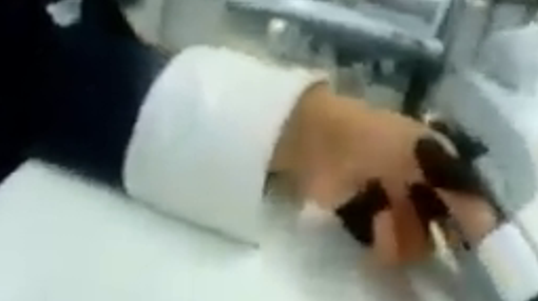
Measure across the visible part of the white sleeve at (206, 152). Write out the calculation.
Real span ≈ 9.3 cm
Opposite edges: (180, 216), (246, 57)
Span in the image = sqrt((246 - 180)^2 + (216 - 57)^2) = 172 px
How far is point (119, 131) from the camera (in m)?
0.242
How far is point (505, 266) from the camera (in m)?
0.167
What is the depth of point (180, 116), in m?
0.218
